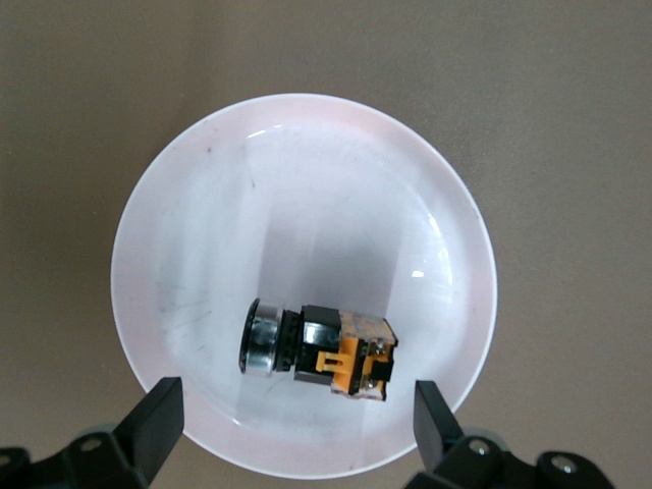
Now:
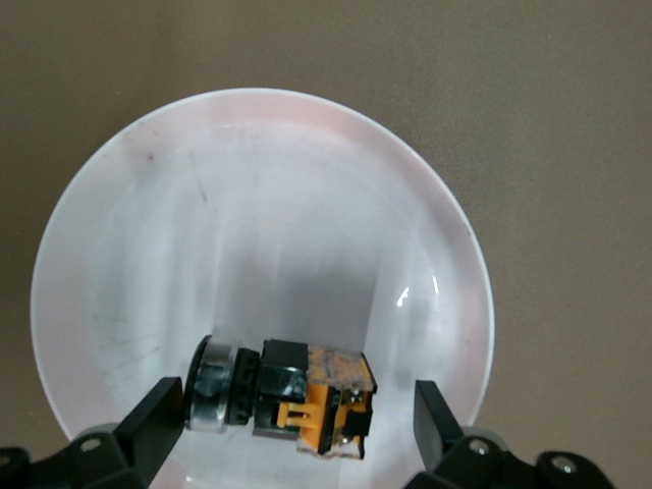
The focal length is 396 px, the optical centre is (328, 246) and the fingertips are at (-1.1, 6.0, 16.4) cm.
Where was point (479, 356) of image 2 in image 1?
[484, 321]
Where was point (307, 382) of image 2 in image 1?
[340, 336]
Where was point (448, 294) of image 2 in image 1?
[459, 270]
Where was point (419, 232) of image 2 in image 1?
[435, 217]
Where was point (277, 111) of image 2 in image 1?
[317, 113]
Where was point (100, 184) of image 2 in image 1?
[167, 172]
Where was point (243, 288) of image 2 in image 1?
[285, 261]
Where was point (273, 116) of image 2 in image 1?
[314, 117]
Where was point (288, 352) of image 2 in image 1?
[324, 314]
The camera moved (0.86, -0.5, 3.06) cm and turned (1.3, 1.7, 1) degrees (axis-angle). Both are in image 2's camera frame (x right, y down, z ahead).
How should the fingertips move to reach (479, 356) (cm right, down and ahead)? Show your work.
In image 1: (484, 321)
Lens distortion: small
Without the rotation = (484, 321) rotated by (-1.3, -1.7, -1) degrees = (473, 327)
Parallax in y = 327 − 356 = -29 px
Pixels from centre = 327 − 246 = 81 px
Depth = (focal length × move down − pixels from centre × move ahead) / parallax = (396 × (-0.5) − 81 × 3.06) / (-29) = (-198 − 247.86) / (-29) = -445.86 / (-29) = 15.4 cm
Right of the camera = (x − centre x) × depth / focal length = (479 − 328) × 15.4 / 396 = 5.9 cm
Down from the camera = (y − centre y) × depth / focal length = (356 − 246) × 15.4 / 396 = 4.3 cm
Offset = (right, down, depth) − fingertips = (5.9, 4.3, 15.4) − (-1.1, 6.0, 16.4) = (7.0, -1.7, -1.0) cm
Is that point where the fingertips would close? no
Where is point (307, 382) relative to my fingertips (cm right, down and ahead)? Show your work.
In image 1: (340, 336)
Lens distortion: small
Without the rotation = (340, 336) rotated by (-1.3, -1.7, -1) degrees = (330, 345)
Parallax in y = 345 − 382 = -37 px
Pixels from centre = 345 − 246 = 99 px
Depth = (focal length × move down − pixels from centre × move ahead) / parallax = (396 × (-0.5) − 99 × 3.06) / (-37) = (-198 − 302.94) / (-37) = -500.94 / (-37) = 13.5 cm
Right of the camera = (x − centre x) × depth / focal length = (307 − 328) × 13.5 / 396 = -0.7 cm
Down from the camera = (y − centre y) × depth / focal length = (382 − 246) × 13.5 / 396 = 4.6 cm
Offset = (right, down, depth) − fingertips = (-0.7, 4.6, 13.5) − (-1.1, 6.0, 16.4) = (0.4, -1.4, -2.9) cm
Is that point where the fingertips would close? maybe
